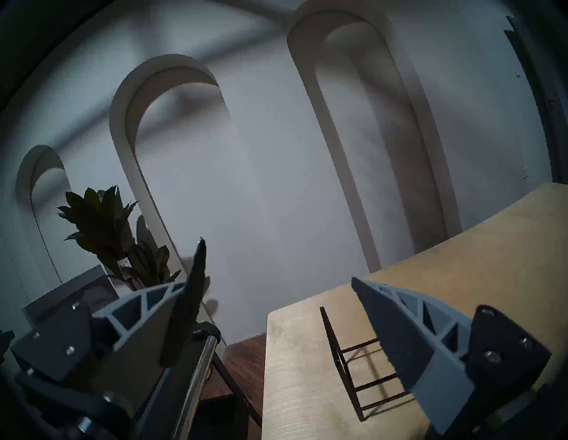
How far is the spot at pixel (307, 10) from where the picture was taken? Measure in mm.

1294 mm

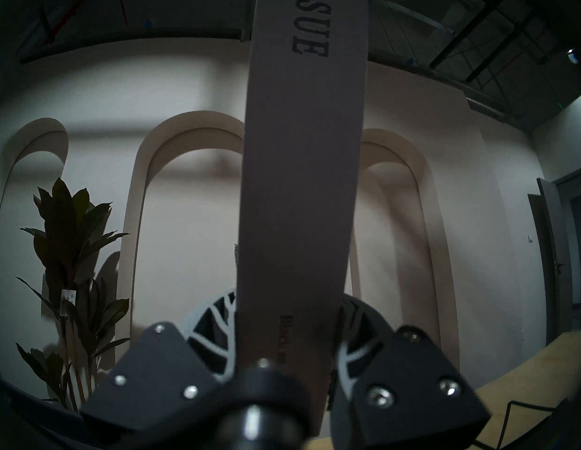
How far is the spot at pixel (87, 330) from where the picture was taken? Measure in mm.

880 mm

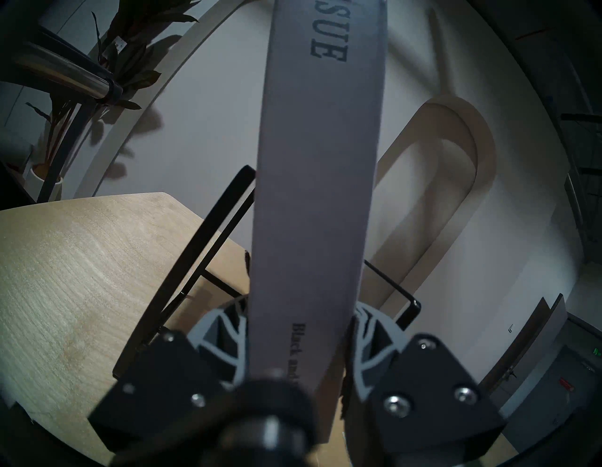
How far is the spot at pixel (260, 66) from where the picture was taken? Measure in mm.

1295 mm

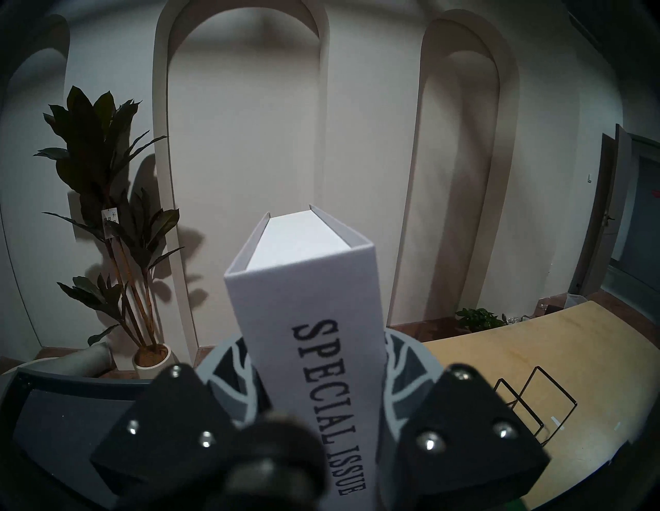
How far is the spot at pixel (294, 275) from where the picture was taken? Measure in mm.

76 mm

